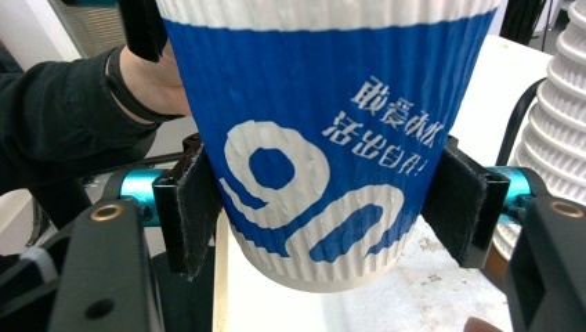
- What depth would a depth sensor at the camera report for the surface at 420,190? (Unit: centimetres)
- 8.3 centimetres
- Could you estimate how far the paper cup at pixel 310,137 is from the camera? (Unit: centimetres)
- 6.2 centimetres
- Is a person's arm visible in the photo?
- Yes, an arm in a dark sleeve is visible on the left.
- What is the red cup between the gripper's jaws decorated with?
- The cup is blue, not red, with white printing.
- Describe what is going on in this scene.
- A dark two-jawed gripper is holding a blue and white cup with a ribbed surface and white printing above a pale surface. A person's arm in a dark sleeve is on the left, and a white ribbed object stands on the right.
